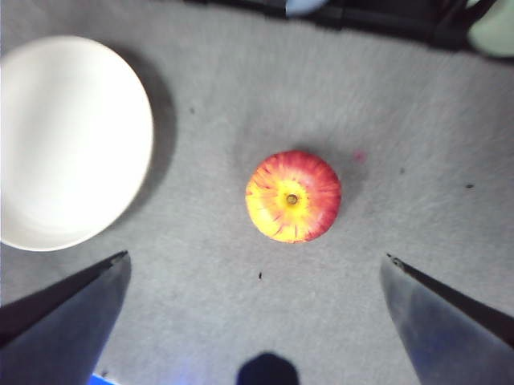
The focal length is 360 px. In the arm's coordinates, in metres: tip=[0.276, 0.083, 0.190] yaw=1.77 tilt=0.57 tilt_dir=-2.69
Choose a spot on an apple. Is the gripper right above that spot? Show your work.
Apple: at (293, 196)
Where the gripper would land: (295, 259)
Error right in the picture: about 0.004 m
Error up in the picture: about 0.043 m
Picture right, in the arm's axes = (cos(yaw), sin(yaw)) = (cos(1.77), sin(1.77)) = (-0.198, 0.980)
Picture up, in the arm's axes = (-sin(yaw), cos(yaw)) = (-0.980, -0.198)
Move = error right * picture right + error up * picture up = 0.004 * (-0.198, 0.980) + 0.043 * (-0.980, -0.198) = (-0.043, -0.005) m
New position = tip + move = (0.276, 0.083) + (-0.043, -0.005) = (0.233, 0.078) m
Distance to move = sqrt((-0.043)^2 + (-0.005)^2) = 0.043 m
Lined up (within 0.02 m)? 0.043 >= 0.02, so no
